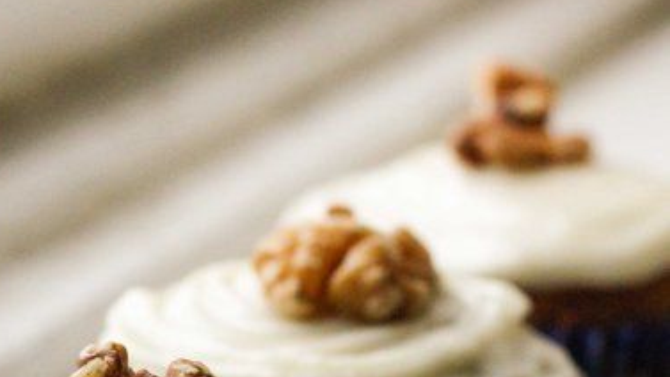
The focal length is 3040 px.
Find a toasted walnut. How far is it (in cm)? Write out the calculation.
Position in the image: (345, 271)
Endpoints: (255, 262), (438, 280)
Size in pixels = sqrt((438 - 255)^2 + (280 - 262)^2) = 184 px
Physical size ≈ 2.5 cm
Depth = focal length * physical size / size in pixels = 3040 * 2.5 / 184 = 41.3 cm
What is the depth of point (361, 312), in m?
0.415
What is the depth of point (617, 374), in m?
0.469
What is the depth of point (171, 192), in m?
0.553
